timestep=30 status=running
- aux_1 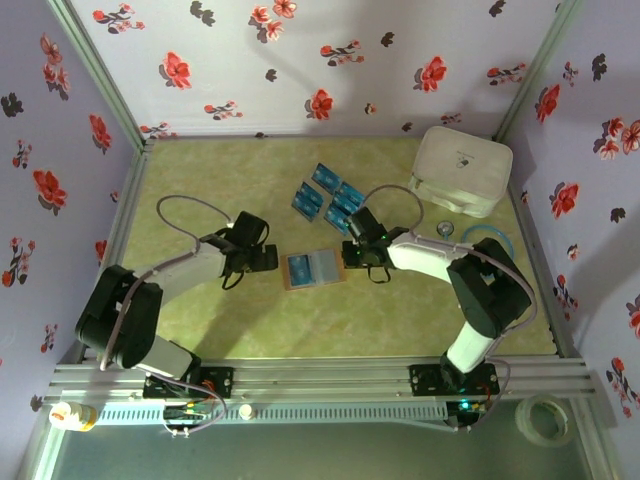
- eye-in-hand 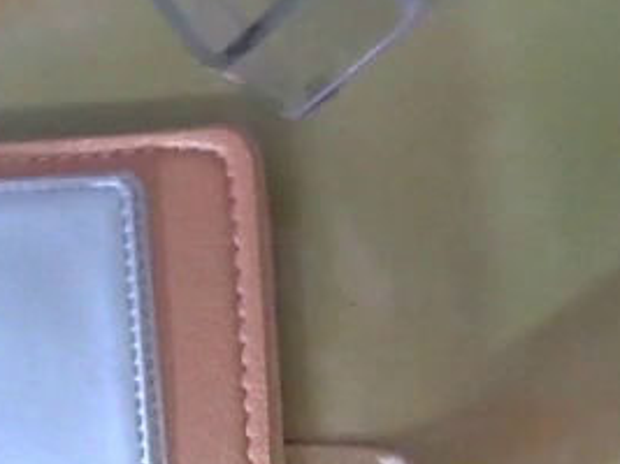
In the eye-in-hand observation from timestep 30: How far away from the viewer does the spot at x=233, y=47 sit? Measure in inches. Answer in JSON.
{"answer_in": 4.7}
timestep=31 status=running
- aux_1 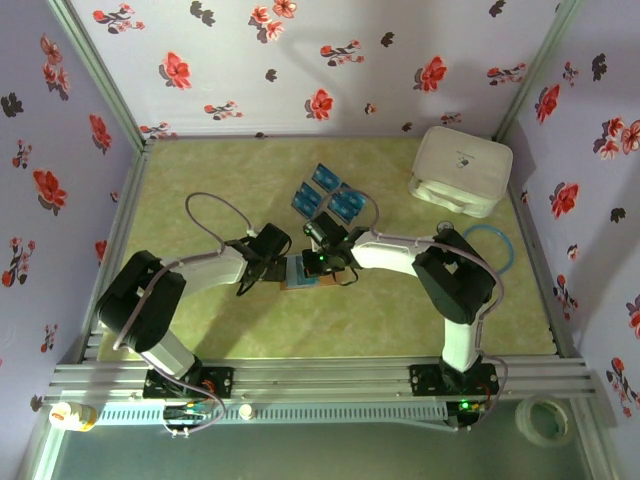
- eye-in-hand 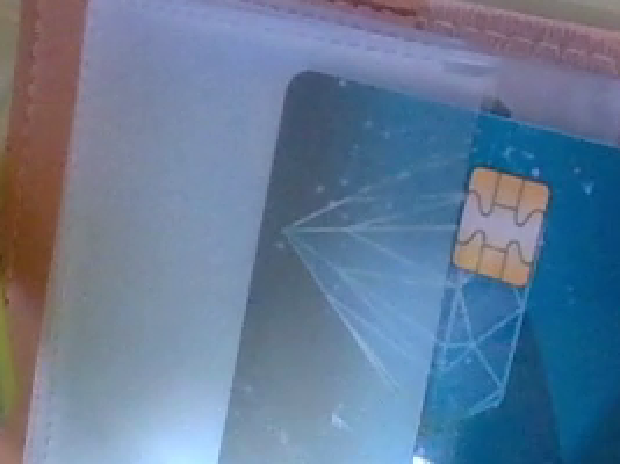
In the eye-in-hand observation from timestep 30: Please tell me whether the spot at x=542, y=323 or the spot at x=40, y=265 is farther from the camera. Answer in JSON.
{"answer": "spot at x=40, y=265"}
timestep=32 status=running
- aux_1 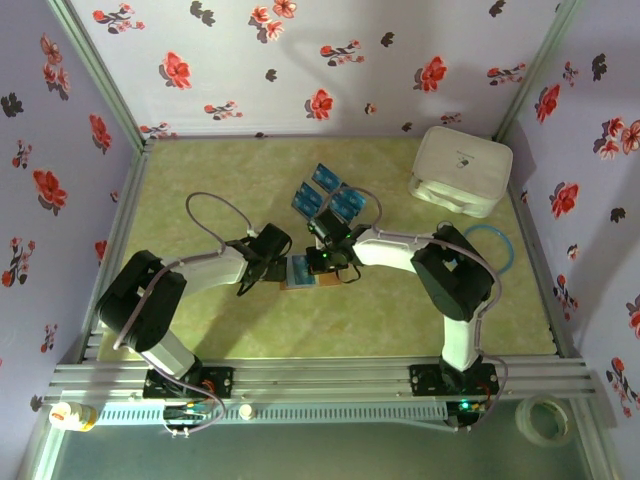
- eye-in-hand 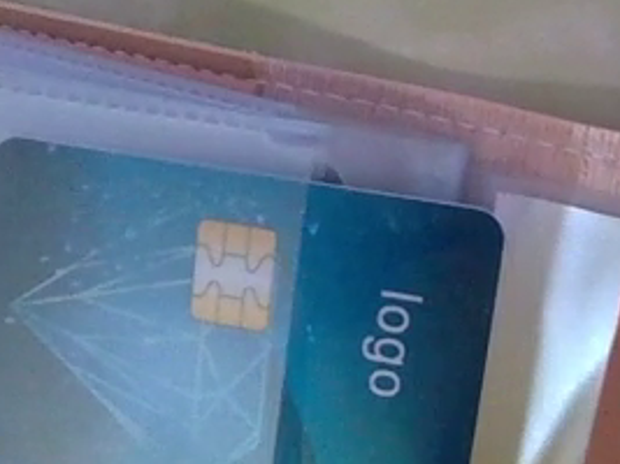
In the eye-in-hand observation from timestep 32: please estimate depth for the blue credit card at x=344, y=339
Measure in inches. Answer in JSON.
{"answer_in": 3.7}
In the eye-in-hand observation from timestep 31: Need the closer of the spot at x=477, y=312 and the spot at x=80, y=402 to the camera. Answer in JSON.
{"answer": "spot at x=477, y=312"}
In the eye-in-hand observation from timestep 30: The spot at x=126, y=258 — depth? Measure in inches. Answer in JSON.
{"answer_in": 4.9}
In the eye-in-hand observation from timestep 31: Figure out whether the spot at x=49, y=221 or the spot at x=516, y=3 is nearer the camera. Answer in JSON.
{"answer": "spot at x=516, y=3"}
